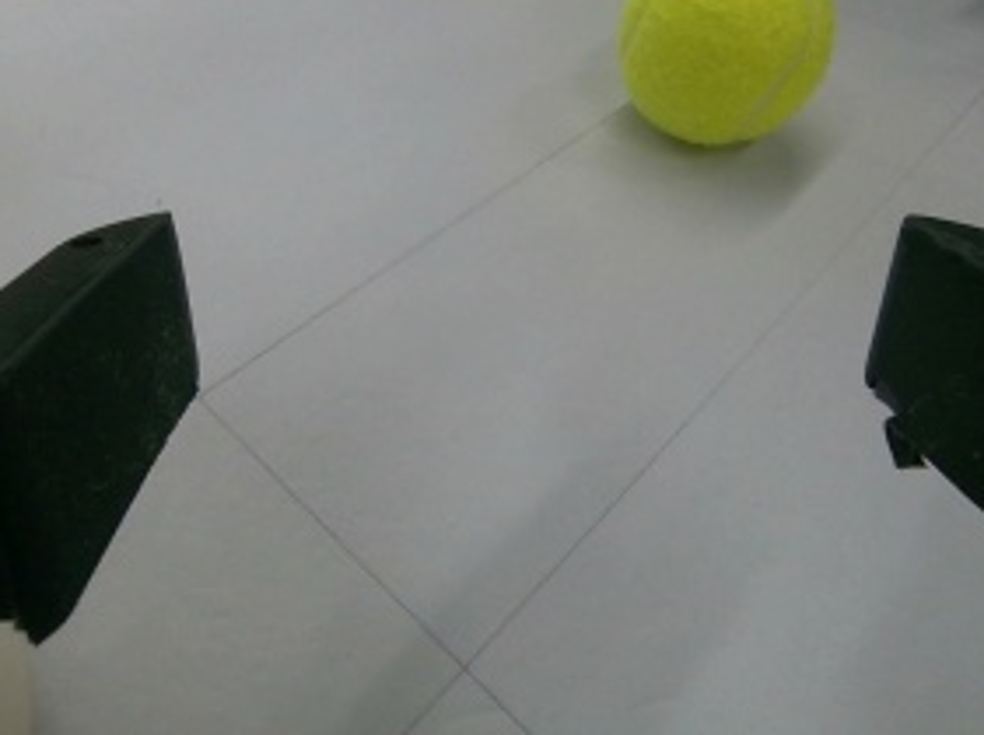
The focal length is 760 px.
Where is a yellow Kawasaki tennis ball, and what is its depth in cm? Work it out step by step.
Pixel: (726, 12)
Edge pixels: (621, 35), (831, 35)
Size in the image = 831 - 621 = 210 px
Real size ≈ 6.1 cm
Distance = focal length * real size / size in the image = 760 * 6.1 / 210 = 22.1 cm
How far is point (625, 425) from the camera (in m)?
0.178
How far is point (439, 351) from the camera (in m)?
0.193
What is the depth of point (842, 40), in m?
0.311
